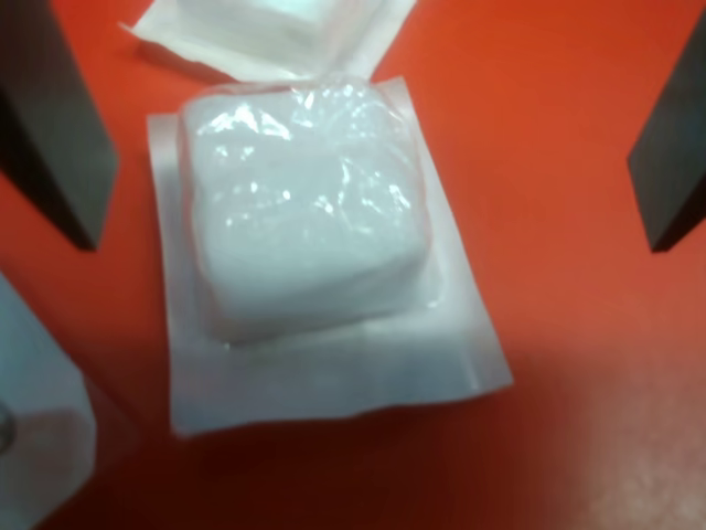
**Question:** From where this photo was taken, how far away is the white padded bandage at pixel (309, 237)?
**Answer:** 13.4 cm

**Question:** The white padded bandage at pixel (309, 237) from the point at (269, 52), distance?
**Answer:** 7.7 cm

**Question:** Seen from the camera, which is farther off, the point at (295, 385) or the point at (116, 133)?
**Answer:** the point at (116, 133)

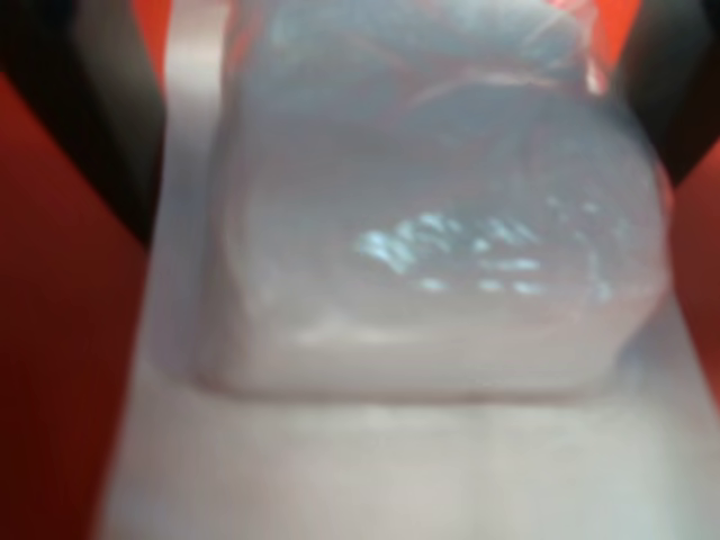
**Question:** From where this photo was taken, how far away is the point at (6, 354)?
**Answer:** 8.5 cm

